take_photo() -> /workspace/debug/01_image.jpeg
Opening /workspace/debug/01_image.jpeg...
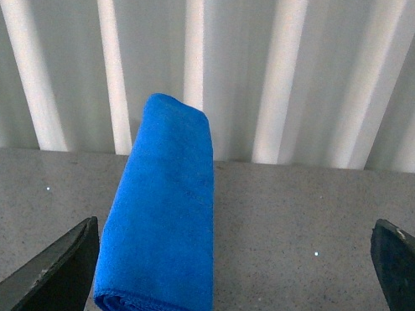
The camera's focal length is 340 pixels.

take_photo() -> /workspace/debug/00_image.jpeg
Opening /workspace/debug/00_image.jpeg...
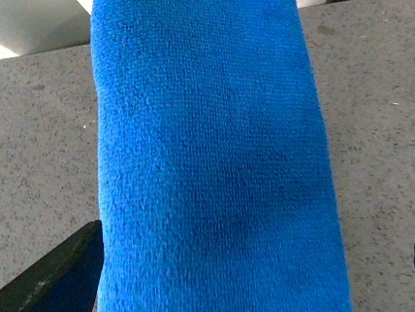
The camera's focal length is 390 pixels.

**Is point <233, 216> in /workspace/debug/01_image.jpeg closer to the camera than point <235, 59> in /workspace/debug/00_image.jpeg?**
no

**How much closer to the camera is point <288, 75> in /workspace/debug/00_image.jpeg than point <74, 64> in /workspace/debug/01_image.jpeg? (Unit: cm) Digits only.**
42.7

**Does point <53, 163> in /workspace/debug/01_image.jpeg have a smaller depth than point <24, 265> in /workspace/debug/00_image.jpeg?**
no

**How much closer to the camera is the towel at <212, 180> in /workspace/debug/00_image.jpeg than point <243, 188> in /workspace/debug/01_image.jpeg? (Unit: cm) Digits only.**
44.7

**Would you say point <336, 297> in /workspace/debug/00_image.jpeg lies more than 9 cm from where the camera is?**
yes

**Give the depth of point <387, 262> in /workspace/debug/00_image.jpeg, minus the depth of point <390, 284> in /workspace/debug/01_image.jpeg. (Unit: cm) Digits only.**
17.5

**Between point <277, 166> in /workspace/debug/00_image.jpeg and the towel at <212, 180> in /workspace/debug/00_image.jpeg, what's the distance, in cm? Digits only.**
3.2

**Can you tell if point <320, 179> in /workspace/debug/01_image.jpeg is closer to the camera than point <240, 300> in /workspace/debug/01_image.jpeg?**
no

